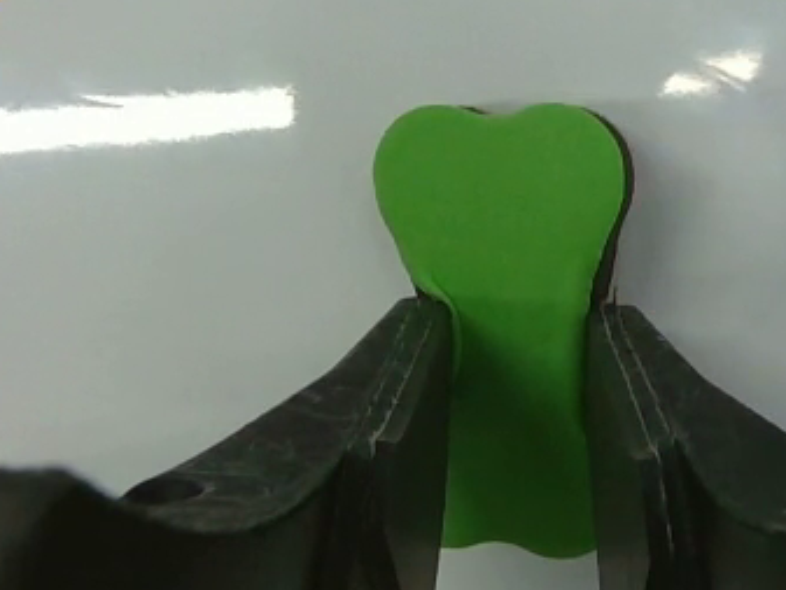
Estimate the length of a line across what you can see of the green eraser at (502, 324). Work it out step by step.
True size ≈ 6.6 cm
Opposite edges: (502, 115), (502, 539)
Apparent size = 539 − 115 = 424 px
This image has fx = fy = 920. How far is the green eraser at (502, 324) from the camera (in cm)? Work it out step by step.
Depth = focal length × true size / apparent size = 920 × 6.6 / 424 = 14.3 cm
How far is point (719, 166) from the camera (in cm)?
15.9
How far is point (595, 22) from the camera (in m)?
0.156
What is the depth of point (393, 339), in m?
0.119
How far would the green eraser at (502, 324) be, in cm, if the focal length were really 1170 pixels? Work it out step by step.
Depth = focal length × true size / apparent size = 1170 × 6.6 / 424 = 18.2 cm
